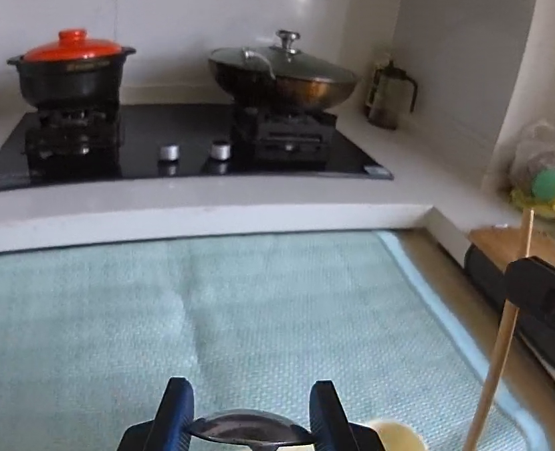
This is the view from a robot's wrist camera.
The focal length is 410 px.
- Quick one: depth of point <184, 302>? Use a full sentence.
- Seen from the camera, point <184, 302> lies at a depth of 49.1 centimetres.
- Point <15, 382> and point <294, 105>: distance? Use a full sentence.
- Between point <15, 382> and point <294, 105>, the distance is 64.6 centimetres.
- What's the camera depth reading for point <265, 122>? Use a full sentence.
- The distance between the lens and point <265, 122> is 80.7 centimetres.
